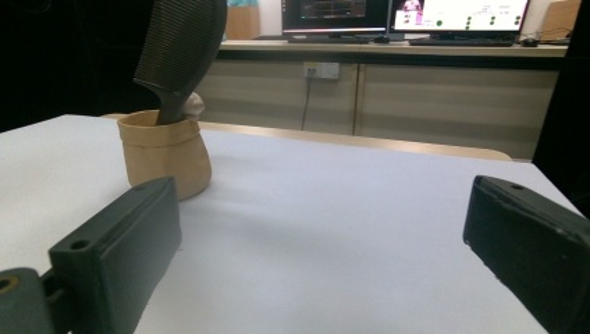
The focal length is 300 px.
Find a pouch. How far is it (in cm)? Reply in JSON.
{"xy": [164, 152], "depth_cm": 28.0}
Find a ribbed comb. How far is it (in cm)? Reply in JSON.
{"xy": [182, 48], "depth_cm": 23.6}
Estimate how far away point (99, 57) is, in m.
1.200
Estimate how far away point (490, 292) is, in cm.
19.6
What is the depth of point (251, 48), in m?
1.505
